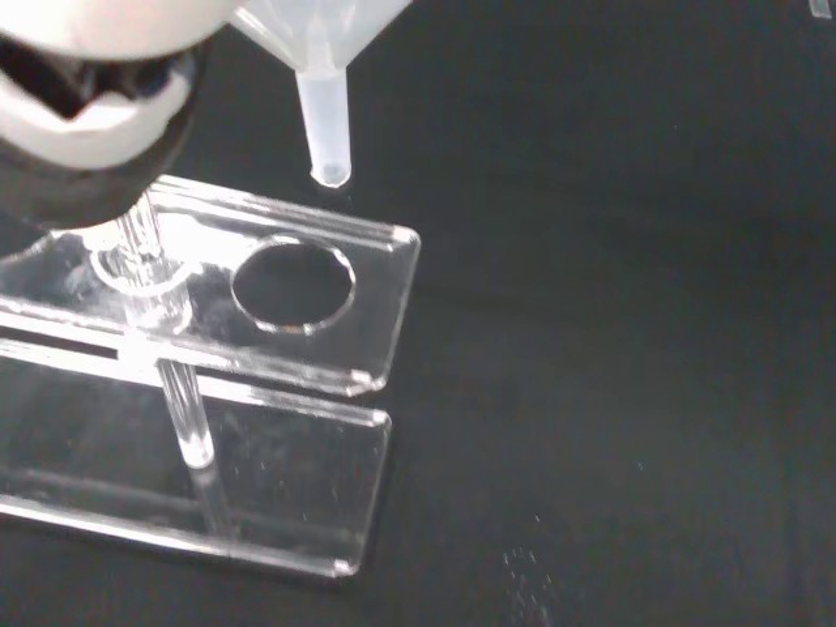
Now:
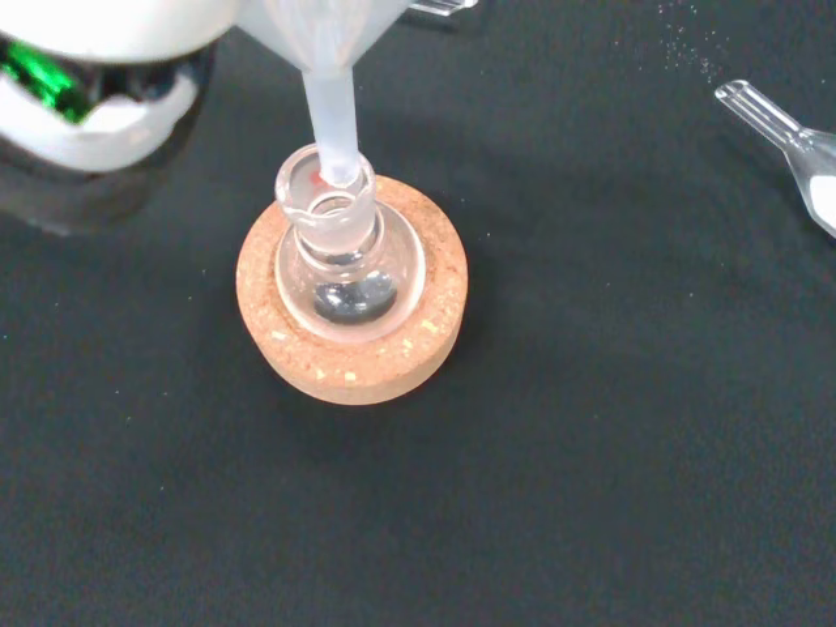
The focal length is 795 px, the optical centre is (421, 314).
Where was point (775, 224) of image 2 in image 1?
out of view
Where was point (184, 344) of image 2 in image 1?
out of view
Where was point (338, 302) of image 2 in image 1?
out of view
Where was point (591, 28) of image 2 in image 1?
[451, 584]
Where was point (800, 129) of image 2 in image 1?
out of view
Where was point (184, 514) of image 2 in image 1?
out of view
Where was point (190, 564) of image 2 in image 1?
out of view
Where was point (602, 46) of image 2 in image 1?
[461, 602]
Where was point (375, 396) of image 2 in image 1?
out of view
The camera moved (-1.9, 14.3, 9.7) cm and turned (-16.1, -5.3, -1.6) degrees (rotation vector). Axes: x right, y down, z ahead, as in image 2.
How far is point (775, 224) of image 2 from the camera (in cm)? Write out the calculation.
Same point in image 1: out of view, so can't triangulate
Depth ≈ 31.4 cm
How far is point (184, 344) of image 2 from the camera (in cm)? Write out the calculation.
Same point in image 1: out of view, so can't triangulate
Depth ≈ 29.1 cm
